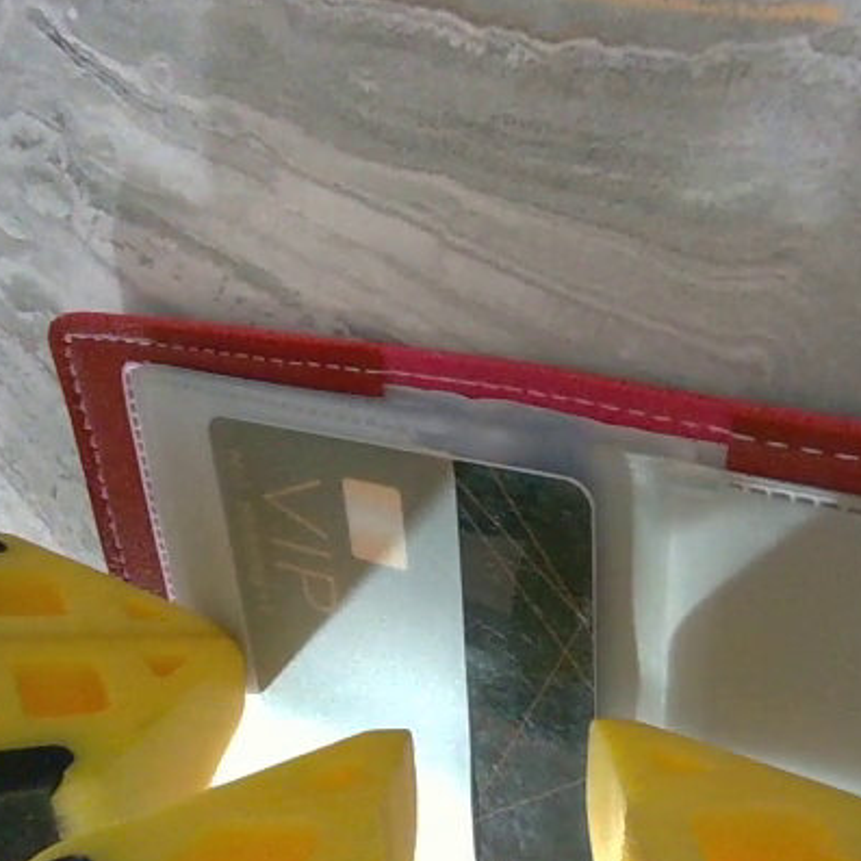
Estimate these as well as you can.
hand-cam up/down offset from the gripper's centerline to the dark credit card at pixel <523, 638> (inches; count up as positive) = +0.3
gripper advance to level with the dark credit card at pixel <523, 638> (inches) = 0.4
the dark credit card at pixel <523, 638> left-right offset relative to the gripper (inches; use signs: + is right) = +0.1
